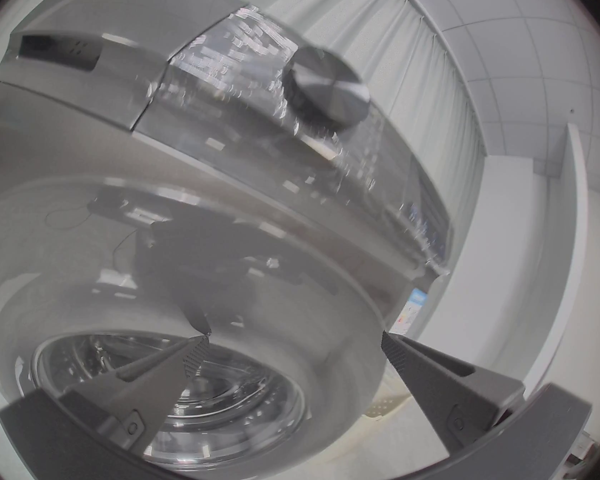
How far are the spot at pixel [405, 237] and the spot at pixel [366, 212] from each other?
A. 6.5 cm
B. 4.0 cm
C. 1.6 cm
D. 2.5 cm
A
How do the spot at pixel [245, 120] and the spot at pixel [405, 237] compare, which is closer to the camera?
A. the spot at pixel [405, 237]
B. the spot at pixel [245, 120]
B
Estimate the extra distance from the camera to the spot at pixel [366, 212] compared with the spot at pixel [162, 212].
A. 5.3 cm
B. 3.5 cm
A
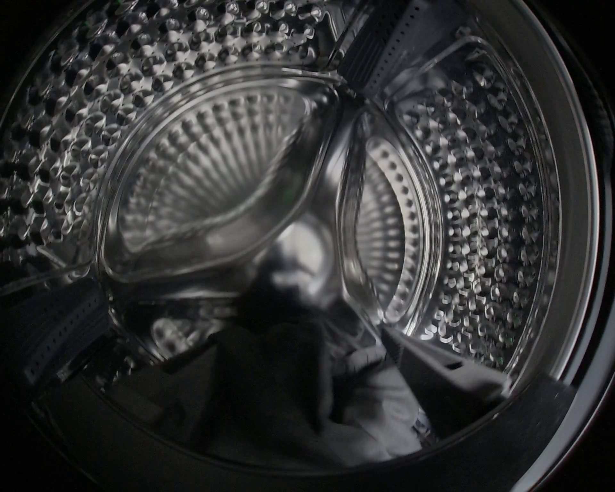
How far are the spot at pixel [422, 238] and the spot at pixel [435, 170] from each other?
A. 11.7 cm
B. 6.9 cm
A
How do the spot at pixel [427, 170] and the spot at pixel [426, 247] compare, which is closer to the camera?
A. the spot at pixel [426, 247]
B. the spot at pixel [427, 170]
B
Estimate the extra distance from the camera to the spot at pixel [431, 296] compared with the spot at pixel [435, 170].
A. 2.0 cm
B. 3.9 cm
B
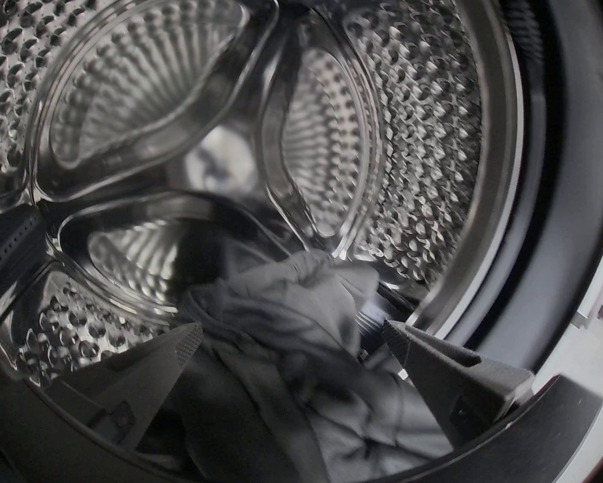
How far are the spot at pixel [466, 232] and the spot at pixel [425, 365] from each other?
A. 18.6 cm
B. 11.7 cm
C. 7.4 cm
B
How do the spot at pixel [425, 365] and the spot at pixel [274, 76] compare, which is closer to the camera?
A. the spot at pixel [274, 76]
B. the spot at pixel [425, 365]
B
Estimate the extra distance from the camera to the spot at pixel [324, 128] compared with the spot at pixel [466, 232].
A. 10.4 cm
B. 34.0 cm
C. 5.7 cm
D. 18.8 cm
D
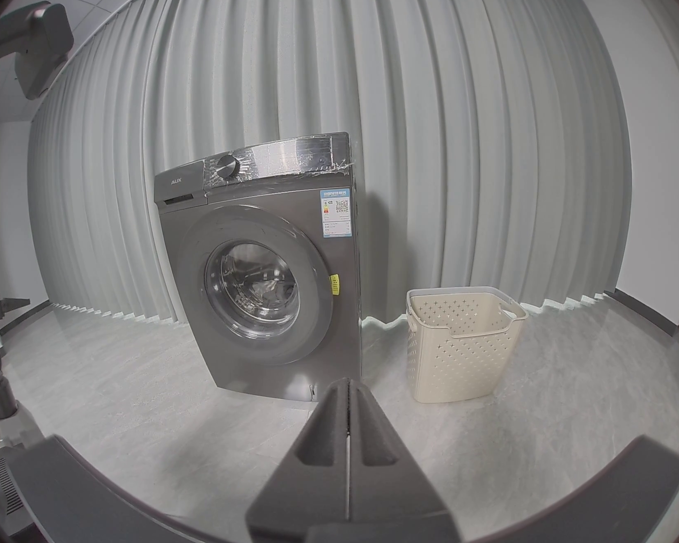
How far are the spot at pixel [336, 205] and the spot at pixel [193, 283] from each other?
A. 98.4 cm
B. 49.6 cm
B
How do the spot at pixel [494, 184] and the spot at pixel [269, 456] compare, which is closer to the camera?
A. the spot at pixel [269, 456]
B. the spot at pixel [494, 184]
A
